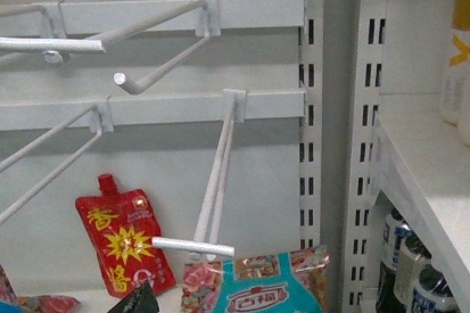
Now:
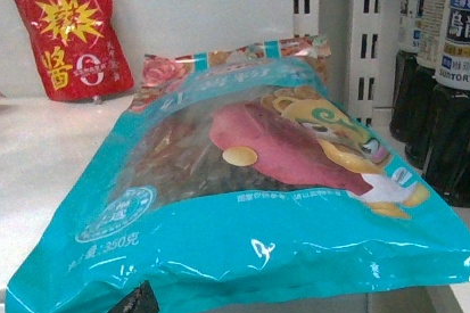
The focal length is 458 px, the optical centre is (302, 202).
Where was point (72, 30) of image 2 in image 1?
[130, 253]
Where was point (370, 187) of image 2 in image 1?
out of view
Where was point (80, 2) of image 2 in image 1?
[136, 232]
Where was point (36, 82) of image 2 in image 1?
[99, 279]
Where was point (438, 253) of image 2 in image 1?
out of view
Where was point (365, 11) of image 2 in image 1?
[356, 223]
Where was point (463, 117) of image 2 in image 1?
out of view
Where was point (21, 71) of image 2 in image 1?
[87, 272]
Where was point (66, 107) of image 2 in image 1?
hidden
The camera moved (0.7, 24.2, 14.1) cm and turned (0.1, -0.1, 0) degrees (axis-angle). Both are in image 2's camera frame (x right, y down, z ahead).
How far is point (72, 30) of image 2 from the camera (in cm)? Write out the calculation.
In image 1: (130, 253)
Lens distortion: small
Corrected for the turn = (130, 253) rotated by (-0.1, 0.1, 0) degrees = (131, 254)
Shift in y = 254 - 30 = 224 px
Pixels from centre = 254 - 202 = 52 px
Depth = (focal length · move down - pixels from centre · move ahead) / shift = (458 · 24.2 - 52 · 14.1) / 224 = (11083.6 - 733.2) / 224 = 10350.4 / 224 = 46.2 cm
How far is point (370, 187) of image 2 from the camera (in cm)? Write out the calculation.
In image 1: out of view, so can't triangulate
Depth by eye ≈ 23.9 cm
